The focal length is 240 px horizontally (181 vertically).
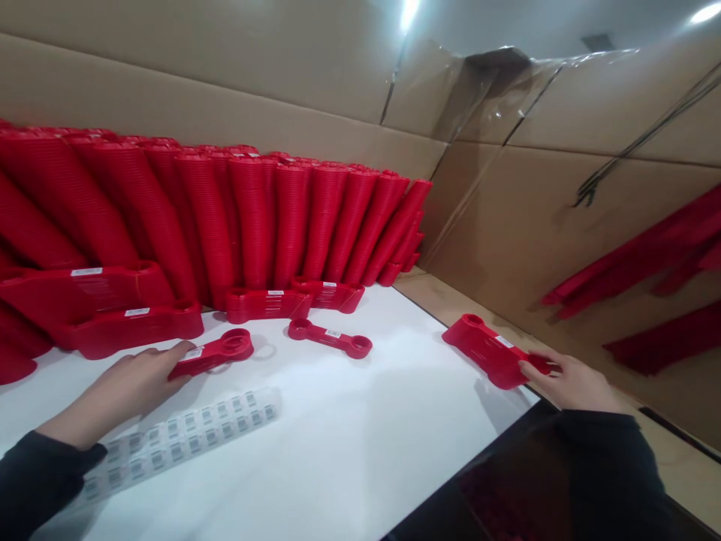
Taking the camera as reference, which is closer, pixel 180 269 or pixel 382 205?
pixel 180 269

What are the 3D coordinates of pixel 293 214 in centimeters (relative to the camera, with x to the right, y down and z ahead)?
(-11.2, -12.2, 38.2)

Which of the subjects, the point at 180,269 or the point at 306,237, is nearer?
the point at 180,269

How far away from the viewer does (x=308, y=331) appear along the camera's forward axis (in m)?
0.409

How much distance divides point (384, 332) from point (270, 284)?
26.4 cm

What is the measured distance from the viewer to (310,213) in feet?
1.321

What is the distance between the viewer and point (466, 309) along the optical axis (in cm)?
62.3

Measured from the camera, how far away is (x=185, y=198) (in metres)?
0.283

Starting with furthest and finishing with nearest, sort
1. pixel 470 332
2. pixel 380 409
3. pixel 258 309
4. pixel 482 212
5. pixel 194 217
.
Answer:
1. pixel 482 212
2. pixel 470 332
3. pixel 258 309
4. pixel 380 409
5. pixel 194 217

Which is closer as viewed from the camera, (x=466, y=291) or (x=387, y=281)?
(x=387, y=281)

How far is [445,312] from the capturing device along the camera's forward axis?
587mm

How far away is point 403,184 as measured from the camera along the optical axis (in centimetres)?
47.8

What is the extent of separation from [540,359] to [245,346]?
0.425 m

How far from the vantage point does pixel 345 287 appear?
0.471m

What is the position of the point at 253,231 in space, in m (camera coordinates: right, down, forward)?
(-0.172, -0.084, 0.364)

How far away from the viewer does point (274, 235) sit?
39.6 centimetres

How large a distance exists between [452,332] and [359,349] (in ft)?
0.672

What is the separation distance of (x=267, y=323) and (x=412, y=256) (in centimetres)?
46.0

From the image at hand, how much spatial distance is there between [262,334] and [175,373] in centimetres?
14.7

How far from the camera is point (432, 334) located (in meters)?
0.503

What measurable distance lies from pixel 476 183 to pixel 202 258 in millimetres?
630

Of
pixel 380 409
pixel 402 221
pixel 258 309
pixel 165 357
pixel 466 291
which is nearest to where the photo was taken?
pixel 165 357

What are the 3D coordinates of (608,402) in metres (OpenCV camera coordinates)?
(0.268, 0.191, 0.292)
